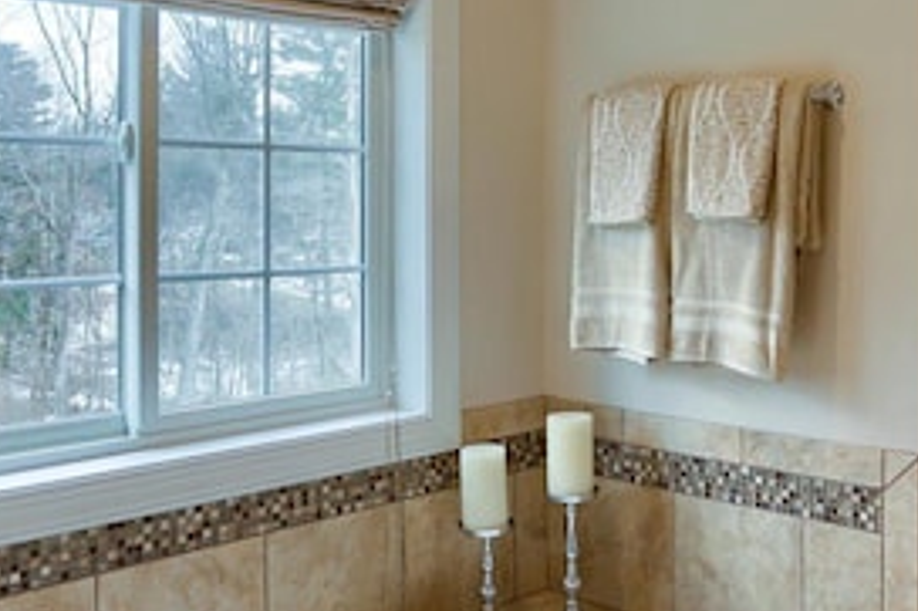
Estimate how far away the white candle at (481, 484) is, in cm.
228.1
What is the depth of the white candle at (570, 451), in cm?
232.6
